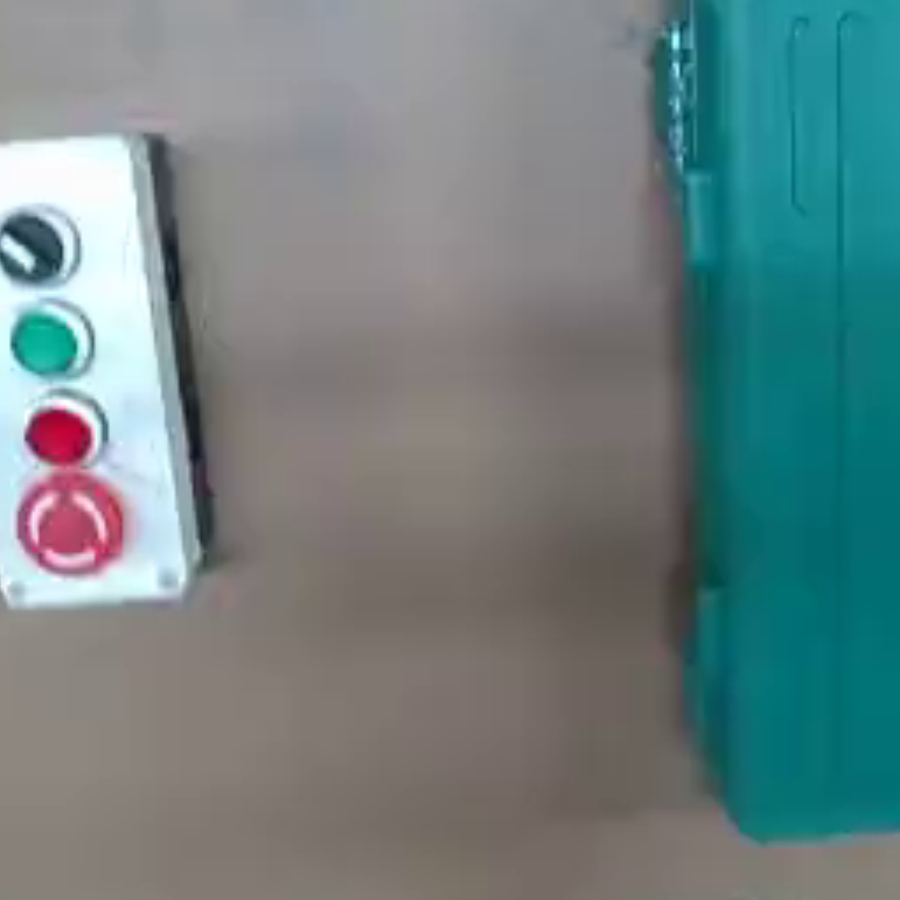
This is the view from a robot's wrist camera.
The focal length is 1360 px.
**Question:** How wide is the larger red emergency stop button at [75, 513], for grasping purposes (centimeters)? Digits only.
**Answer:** 3.6

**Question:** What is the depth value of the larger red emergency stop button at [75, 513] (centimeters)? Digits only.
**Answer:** 49.0

